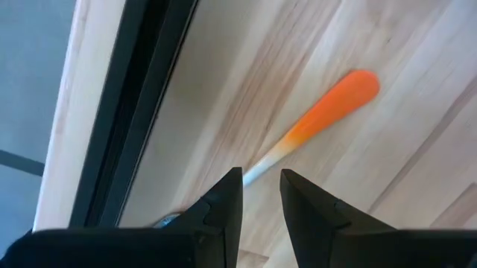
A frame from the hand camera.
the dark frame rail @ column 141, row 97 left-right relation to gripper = left
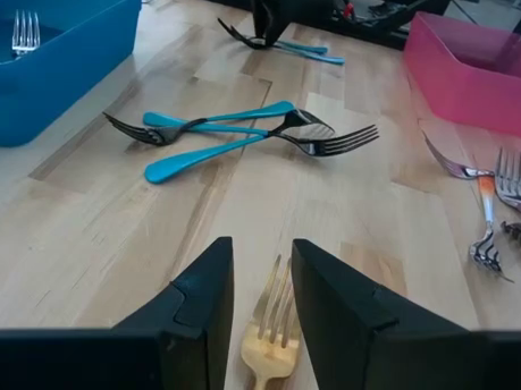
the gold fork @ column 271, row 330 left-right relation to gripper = right
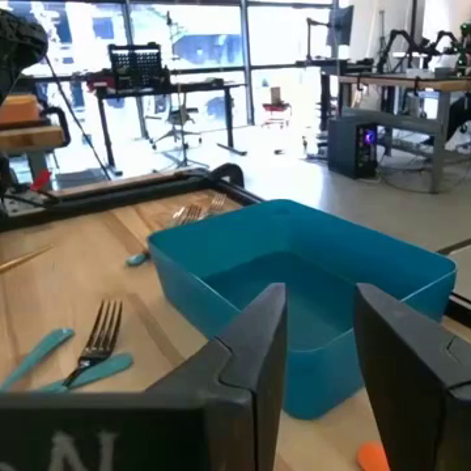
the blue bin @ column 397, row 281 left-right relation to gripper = right
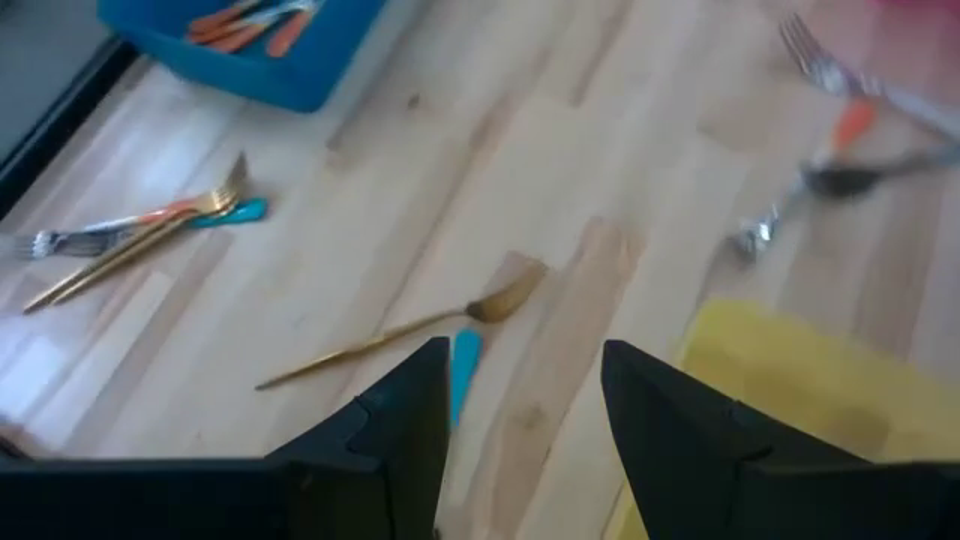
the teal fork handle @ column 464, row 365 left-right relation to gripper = left
